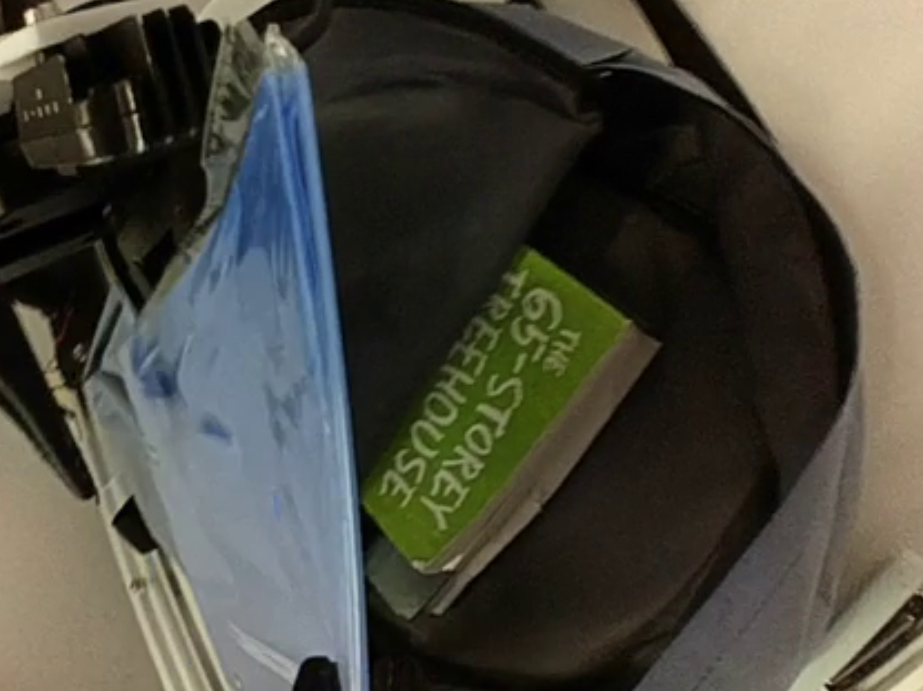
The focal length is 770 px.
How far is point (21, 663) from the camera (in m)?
0.55
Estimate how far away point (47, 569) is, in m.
0.56
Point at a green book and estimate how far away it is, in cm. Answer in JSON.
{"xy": [541, 367], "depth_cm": 29.4}
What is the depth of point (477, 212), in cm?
30.6
